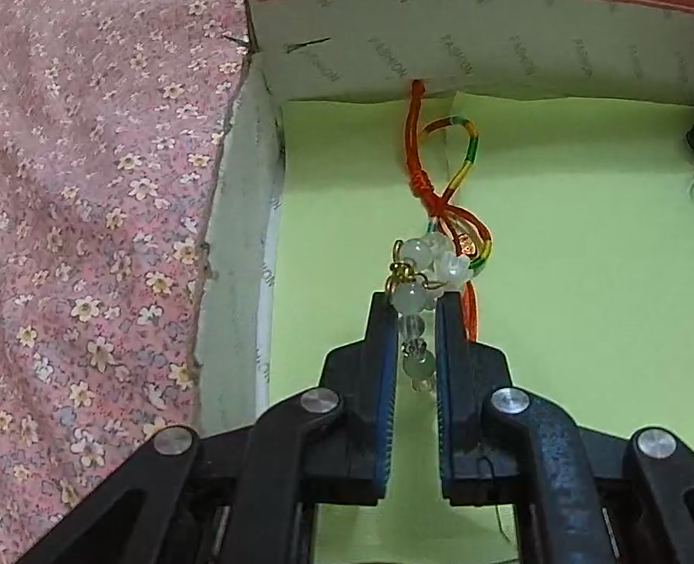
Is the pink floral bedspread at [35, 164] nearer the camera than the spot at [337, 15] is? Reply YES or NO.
NO
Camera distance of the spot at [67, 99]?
Approx. 0.23 m
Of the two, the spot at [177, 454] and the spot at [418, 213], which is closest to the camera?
The spot at [177, 454]
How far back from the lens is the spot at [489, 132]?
Approx. 0.17 m
